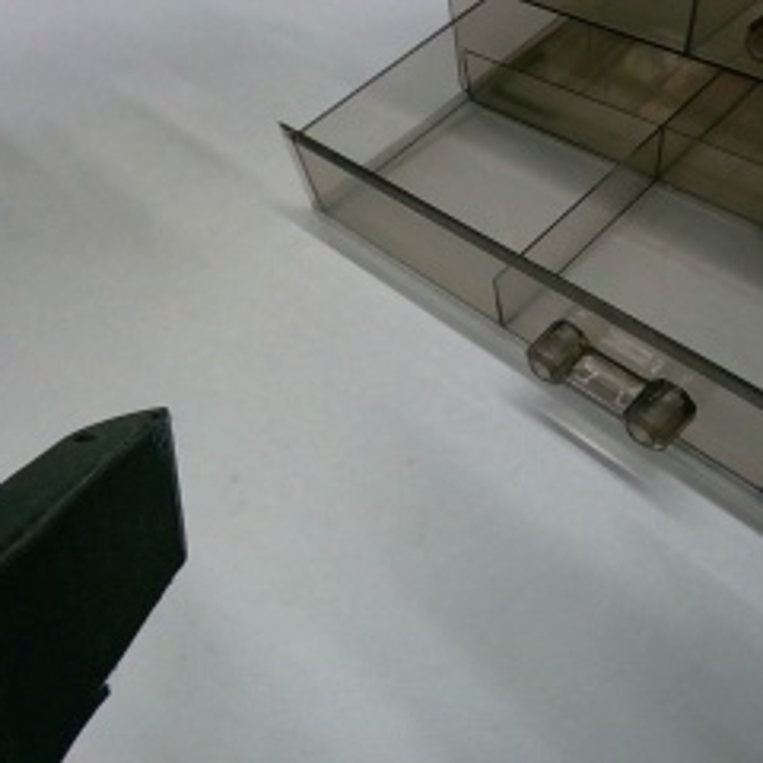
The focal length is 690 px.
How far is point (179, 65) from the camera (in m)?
0.274
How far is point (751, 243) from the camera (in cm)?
17.8
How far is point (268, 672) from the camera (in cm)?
13.0
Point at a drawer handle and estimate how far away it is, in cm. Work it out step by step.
Pixel: (653, 405)
Edges: (540, 337), (681, 429)
Size in the image = √((681 − 540)² + (429 − 337)²) = 168 px
Physical size ≈ 3.5 cm
Distance from the camera = focal length × physical size ÷ size in the image = 690 × 3.5 ÷ 168 = 14.4 cm
